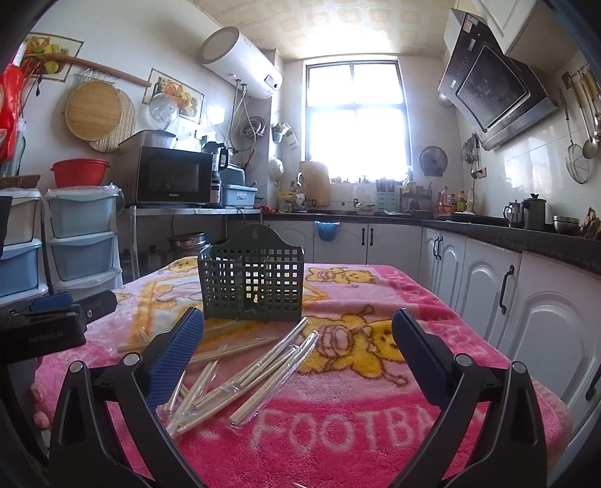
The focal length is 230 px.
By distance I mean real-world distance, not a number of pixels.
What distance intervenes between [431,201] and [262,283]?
1982 mm

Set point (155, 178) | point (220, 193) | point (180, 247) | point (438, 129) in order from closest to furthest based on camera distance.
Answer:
point (155, 178) < point (180, 247) < point (220, 193) < point (438, 129)

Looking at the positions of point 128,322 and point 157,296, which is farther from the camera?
point 157,296

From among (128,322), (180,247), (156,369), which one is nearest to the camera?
(156,369)

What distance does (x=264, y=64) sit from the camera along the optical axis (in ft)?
5.086

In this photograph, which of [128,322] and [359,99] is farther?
[359,99]

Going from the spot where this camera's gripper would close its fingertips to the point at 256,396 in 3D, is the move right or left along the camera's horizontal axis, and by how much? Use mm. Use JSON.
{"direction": "left", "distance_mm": 42}

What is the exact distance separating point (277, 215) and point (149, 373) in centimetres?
180.7

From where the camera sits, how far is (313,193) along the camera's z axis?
2.232 m

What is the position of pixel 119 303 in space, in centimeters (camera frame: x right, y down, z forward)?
(-39.1, 12.3, 38.1)

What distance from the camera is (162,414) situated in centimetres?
14.5

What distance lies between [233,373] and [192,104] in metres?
1.855

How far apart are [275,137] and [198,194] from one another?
1.411 meters

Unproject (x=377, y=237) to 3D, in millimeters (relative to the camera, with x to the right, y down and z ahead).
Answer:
(575, -73, 1602)

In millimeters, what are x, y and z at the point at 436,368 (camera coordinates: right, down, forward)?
(50, 44, 63)

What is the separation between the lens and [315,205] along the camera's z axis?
2251mm

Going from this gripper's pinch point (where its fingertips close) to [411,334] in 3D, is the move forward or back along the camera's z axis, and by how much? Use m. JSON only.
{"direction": "back", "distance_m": 0.043}

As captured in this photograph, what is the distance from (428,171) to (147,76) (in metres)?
2.429

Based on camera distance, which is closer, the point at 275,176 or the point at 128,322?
the point at 128,322

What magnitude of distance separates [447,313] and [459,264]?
1.869 feet

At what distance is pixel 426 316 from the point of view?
367 mm

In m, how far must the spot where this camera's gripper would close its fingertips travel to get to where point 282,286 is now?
0.241

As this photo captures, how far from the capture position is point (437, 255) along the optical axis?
43.39 inches

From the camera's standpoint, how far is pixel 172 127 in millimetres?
1270

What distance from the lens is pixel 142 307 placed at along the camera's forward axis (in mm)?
383

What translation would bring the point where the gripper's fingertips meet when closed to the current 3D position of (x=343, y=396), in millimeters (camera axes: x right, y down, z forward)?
(46, 117, 68)

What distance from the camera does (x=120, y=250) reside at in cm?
101.0
